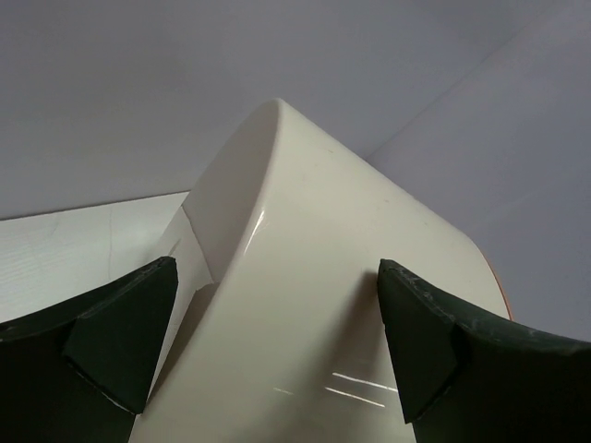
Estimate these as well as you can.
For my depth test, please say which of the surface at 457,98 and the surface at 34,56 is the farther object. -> the surface at 457,98
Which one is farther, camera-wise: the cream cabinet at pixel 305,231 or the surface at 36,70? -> the surface at 36,70
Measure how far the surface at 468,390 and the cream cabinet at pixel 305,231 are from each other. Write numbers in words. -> seven centimetres
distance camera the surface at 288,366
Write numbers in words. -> twelve centimetres
